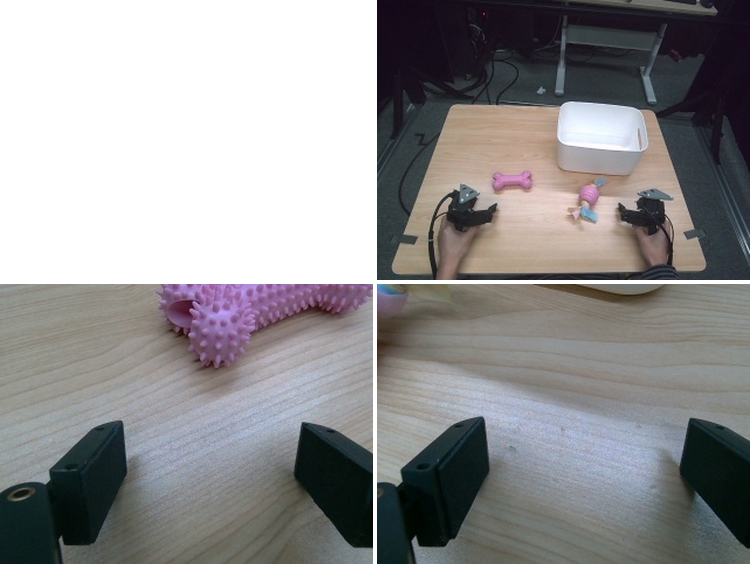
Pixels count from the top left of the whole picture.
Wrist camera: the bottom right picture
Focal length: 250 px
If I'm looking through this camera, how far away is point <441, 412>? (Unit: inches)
4.5in

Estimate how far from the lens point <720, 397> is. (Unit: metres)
0.115m

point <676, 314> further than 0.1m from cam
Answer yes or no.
yes

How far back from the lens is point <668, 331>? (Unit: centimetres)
13.5cm

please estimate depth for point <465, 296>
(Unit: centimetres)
14.9cm

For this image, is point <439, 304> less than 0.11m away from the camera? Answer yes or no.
no

